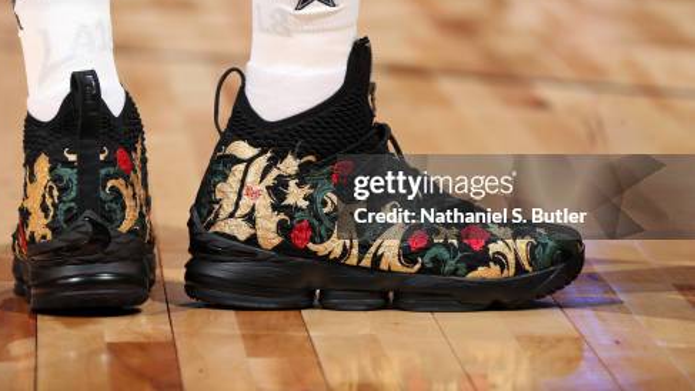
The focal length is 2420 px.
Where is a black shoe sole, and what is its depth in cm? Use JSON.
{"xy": [348, 283], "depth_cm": 208.8}
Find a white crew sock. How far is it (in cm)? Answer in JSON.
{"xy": [303, 13], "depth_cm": 206.7}
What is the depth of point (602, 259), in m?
2.260
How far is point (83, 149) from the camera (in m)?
2.055
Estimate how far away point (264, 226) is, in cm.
207.8
